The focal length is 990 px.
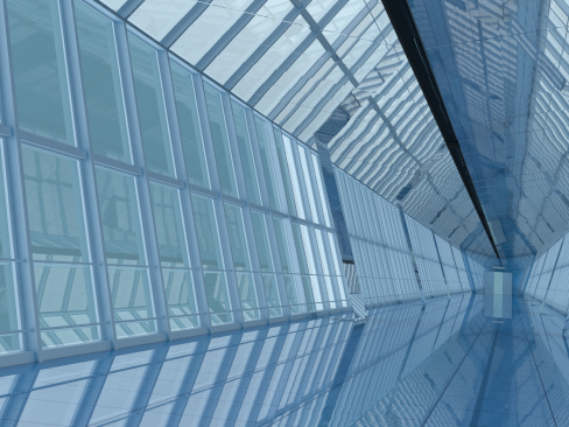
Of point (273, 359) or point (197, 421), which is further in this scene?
point (273, 359)

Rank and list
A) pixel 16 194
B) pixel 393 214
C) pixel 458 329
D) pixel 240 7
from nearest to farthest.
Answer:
pixel 16 194 → pixel 240 7 → pixel 458 329 → pixel 393 214

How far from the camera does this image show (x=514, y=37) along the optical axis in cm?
1119

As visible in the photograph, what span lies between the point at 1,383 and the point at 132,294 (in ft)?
74.4

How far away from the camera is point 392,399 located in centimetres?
955

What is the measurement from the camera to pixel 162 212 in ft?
106

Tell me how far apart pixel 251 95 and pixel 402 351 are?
6.86 metres

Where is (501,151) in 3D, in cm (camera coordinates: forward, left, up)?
(2109, -460, 130)

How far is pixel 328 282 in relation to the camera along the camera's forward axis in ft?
80.9

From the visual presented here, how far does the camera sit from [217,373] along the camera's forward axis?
10.7 meters

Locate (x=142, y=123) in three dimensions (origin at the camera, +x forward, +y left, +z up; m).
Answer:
(34.24, 4.82, 3.08)

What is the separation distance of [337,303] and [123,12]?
39.4 feet

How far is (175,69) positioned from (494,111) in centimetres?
2198

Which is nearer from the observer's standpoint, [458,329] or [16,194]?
[16,194]

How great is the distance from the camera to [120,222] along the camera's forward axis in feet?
106

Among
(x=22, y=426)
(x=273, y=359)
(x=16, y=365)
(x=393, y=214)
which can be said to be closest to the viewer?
(x=22, y=426)

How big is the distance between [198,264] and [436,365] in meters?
4.63

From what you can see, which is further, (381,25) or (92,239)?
(92,239)

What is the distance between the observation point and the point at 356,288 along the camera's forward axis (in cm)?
2577

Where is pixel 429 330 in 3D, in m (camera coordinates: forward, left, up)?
(22.27, -3.11, -2.38)

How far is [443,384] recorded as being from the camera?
11225 mm

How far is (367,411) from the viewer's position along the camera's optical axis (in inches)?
341

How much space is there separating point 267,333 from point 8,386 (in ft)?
30.2
